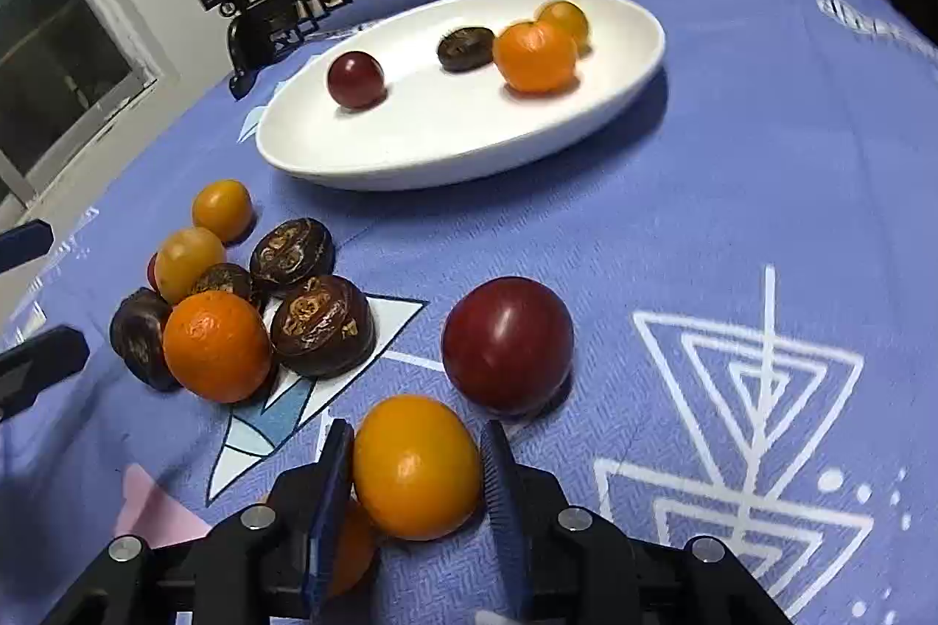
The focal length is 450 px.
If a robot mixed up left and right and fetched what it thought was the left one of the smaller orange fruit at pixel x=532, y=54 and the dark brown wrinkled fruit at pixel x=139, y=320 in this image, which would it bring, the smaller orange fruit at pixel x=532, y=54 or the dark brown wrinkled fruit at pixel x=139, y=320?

the smaller orange fruit

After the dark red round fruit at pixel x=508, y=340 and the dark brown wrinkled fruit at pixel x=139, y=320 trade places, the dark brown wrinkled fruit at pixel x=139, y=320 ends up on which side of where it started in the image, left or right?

right

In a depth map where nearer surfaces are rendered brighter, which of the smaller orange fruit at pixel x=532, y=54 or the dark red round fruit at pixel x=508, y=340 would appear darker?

the smaller orange fruit

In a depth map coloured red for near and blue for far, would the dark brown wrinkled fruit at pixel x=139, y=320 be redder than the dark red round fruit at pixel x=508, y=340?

no

